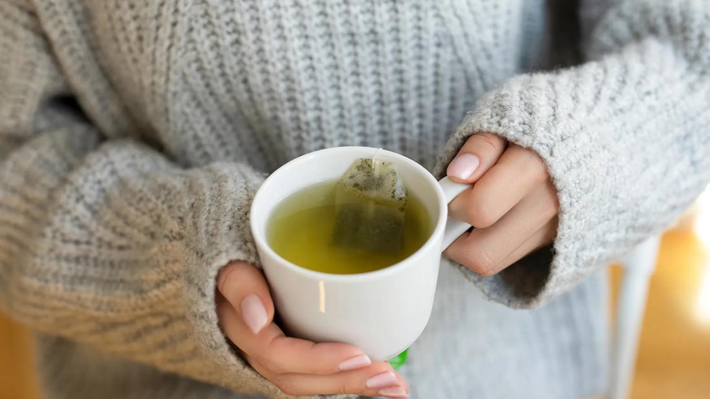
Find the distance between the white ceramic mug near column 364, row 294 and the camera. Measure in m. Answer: That's 0.372 m.
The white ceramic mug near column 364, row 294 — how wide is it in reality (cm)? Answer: Roughly 9.2 cm.
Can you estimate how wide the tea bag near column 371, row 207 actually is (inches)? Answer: It measures about 1.8 in.
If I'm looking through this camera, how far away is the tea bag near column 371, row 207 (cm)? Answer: 41.0 cm or so.
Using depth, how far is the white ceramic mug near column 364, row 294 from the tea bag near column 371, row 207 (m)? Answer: Approximately 0.053 m.
